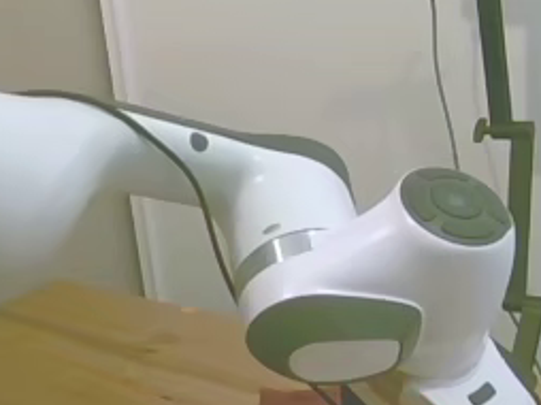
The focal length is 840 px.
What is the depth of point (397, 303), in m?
0.508
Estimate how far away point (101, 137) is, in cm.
48.2
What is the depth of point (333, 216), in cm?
55.2
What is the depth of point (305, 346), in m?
0.506
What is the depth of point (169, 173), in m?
0.558
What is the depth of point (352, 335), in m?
0.502
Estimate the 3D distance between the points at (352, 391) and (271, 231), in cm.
24.7
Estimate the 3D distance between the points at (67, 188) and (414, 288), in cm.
22.2
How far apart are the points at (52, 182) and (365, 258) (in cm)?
19.9
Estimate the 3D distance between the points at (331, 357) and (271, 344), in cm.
3.8
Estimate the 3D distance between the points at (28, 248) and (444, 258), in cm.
24.2
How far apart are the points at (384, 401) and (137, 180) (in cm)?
28.3
